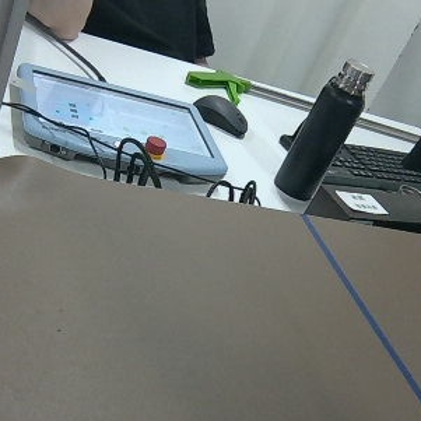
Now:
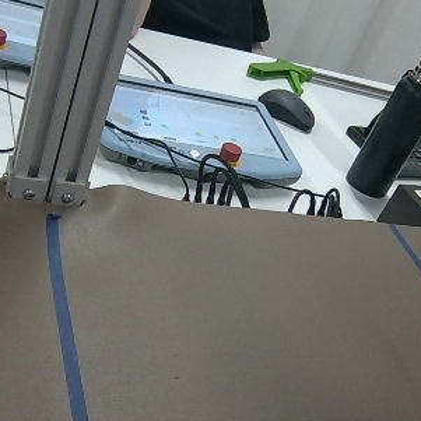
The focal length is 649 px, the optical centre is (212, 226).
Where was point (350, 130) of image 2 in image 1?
[283, 139]
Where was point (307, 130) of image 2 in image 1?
[239, 136]
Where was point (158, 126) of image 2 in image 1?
[86, 119]
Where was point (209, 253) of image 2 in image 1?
[111, 224]
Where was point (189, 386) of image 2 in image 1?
[71, 339]
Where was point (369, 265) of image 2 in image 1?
[276, 247]
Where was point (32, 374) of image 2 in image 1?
out of view
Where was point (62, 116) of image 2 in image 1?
out of view
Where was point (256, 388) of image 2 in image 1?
[142, 345]
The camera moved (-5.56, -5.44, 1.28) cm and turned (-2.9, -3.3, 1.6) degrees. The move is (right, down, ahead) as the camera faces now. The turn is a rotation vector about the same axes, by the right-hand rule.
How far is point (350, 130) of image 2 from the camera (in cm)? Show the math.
In image 1: (283, 139)
Lens distortion: small
Without the rotation = (283, 139) rotated by (2.9, 3.3, -1.6) degrees = (319, 102)
Parallax in x = 319 - 350 = -31 px
Pixels from centre = 319 - 212 = 107 px
Depth = (focal length * move right - pixels from centre * move ahead) / parallax = (649 * (-5.56) - 107 * 1.28) / (-31) = (-3608.44 - 136.96) / (-31) = -3745.4 / (-31) = 120.8 cm
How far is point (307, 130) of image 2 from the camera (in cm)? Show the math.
In image 1: (239, 136)
Lens distortion: small
Without the rotation = (239, 136) rotated by (2.9, 3.3, -1.6) degrees = (274, 101)
Parallax in x = 274 - 307 = -33 px
Pixels from centre = 274 - 212 = 62 px
Depth = (focal length * move right - pixels from centre * move ahead) / parallax = (649 * (-5.56) - 62 * 1.28) / (-33) = (-3608.44 - 79.36) / (-33) = -3687.8 / (-33) = 111.8 cm
